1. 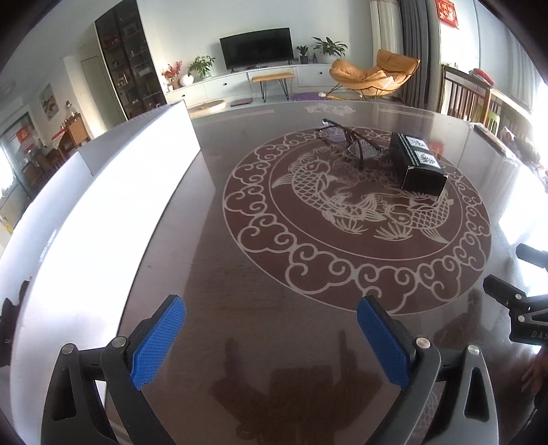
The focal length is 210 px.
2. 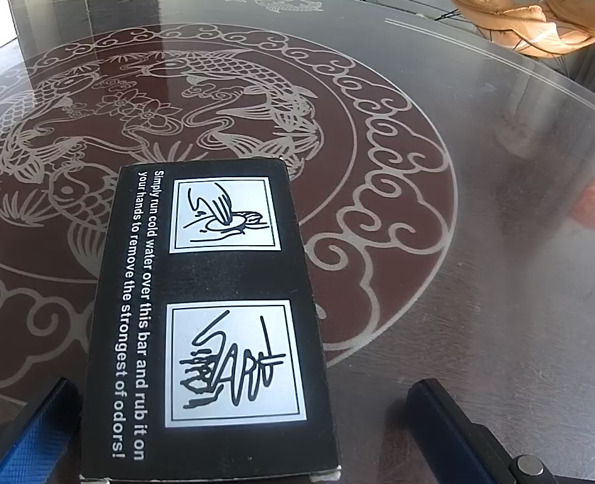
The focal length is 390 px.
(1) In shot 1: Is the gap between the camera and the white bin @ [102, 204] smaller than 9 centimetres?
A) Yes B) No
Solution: B) No
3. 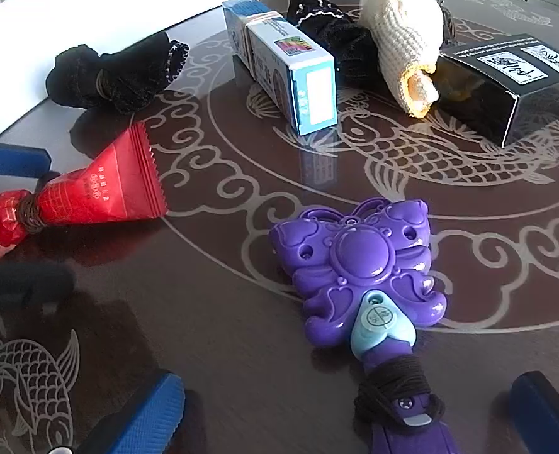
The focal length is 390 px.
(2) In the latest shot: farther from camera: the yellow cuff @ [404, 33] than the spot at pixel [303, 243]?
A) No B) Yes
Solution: B) Yes
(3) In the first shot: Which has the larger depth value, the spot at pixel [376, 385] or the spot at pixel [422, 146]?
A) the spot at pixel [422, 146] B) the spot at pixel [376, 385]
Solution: A) the spot at pixel [422, 146]
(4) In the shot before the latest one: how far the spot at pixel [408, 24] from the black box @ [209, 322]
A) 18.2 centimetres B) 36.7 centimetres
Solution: B) 36.7 centimetres
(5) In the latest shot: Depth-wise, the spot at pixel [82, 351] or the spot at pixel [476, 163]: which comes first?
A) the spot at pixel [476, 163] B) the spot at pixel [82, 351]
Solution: B) the spot at pixel [82, 351]
